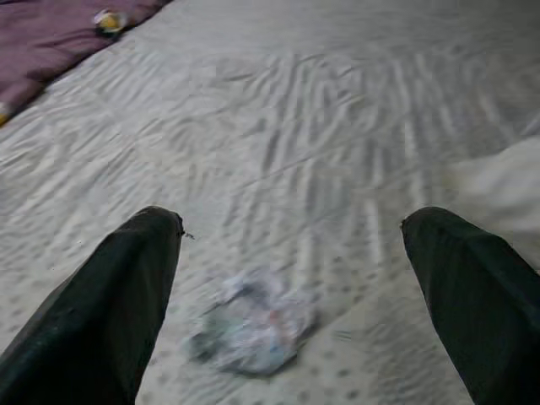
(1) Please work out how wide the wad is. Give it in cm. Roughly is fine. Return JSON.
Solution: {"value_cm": 8}
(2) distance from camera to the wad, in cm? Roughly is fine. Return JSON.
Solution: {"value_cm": 27}
